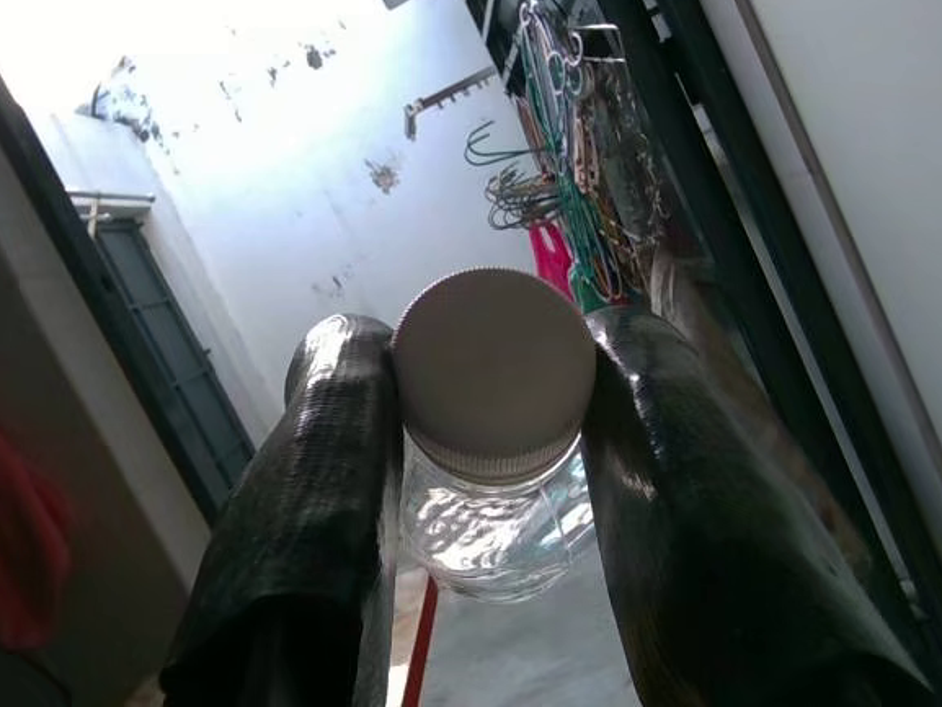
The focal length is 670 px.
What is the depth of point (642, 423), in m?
0.07
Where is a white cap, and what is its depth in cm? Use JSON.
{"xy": [493, 348], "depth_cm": 8.8}
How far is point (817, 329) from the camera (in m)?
0.90
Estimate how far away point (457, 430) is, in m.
0.09
